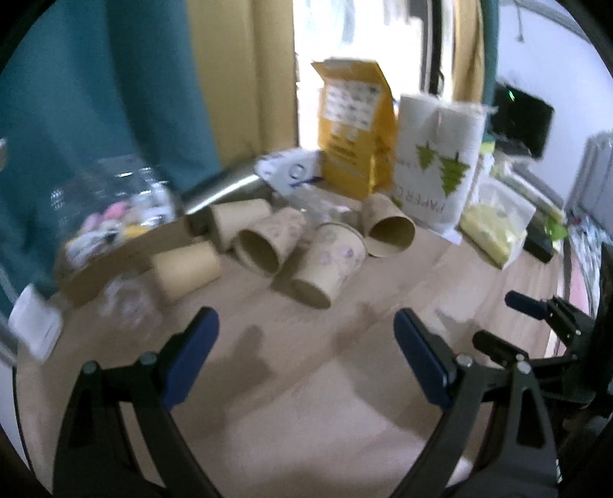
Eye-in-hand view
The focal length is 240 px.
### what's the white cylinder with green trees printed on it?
It looks like a roll of paper towels still in its wrapper.

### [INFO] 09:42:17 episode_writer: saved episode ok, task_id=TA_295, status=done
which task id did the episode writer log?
The logged task id is TA_295.

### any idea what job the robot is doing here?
It looks like it's handling or sorting the disposable cups lying on the table, though no cup is gripped yet.

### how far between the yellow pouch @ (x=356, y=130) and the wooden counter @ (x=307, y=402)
38.7 cm.

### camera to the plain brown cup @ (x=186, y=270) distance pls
25.1 cm.

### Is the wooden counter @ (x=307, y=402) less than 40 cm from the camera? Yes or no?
Yes.

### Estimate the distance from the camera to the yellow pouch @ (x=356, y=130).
34.7 cm.

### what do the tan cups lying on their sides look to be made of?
They seem to be made of paper.

